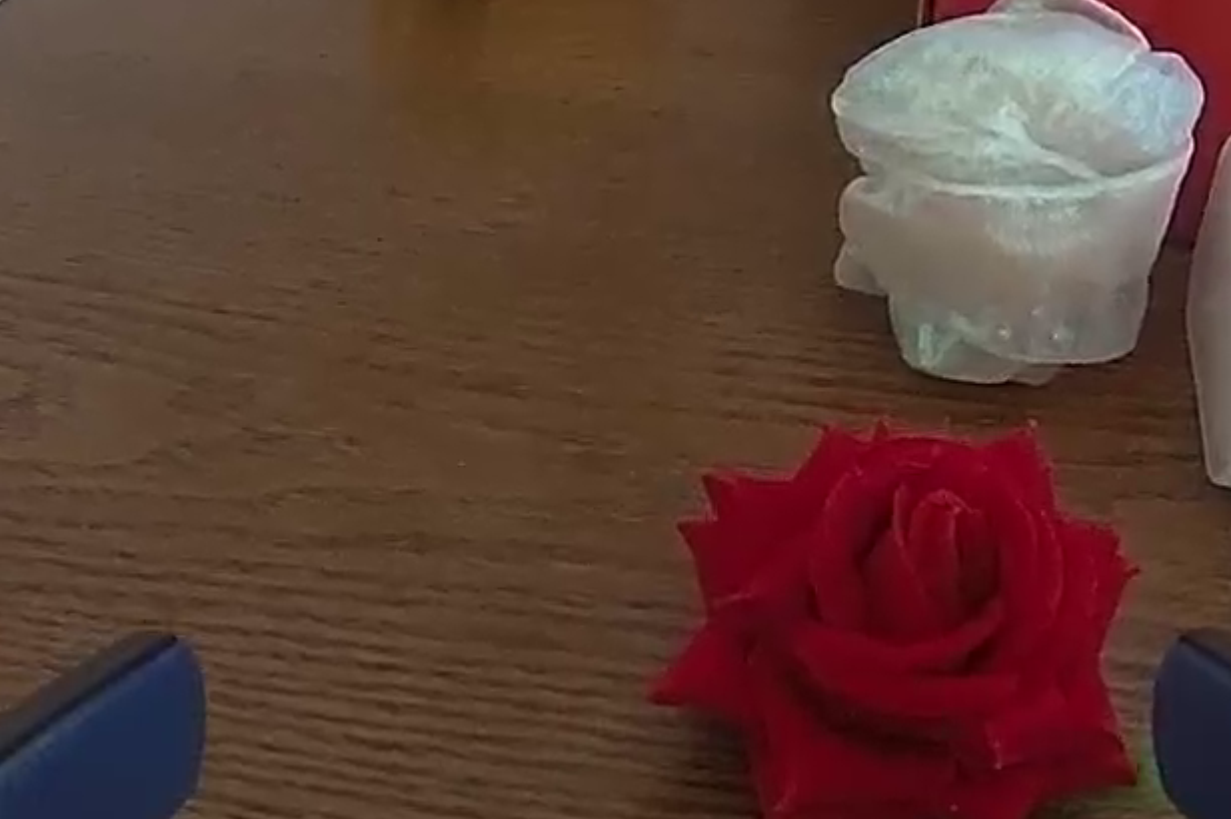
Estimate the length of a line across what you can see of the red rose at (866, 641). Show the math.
Real size: about 5.1 cm
Opposite edges: (688, 641), (1108, 641)
Size in pixels = 1108 - 688 = 420 px
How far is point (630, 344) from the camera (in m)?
0.262
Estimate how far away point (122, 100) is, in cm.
33.7
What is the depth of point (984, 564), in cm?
16.9
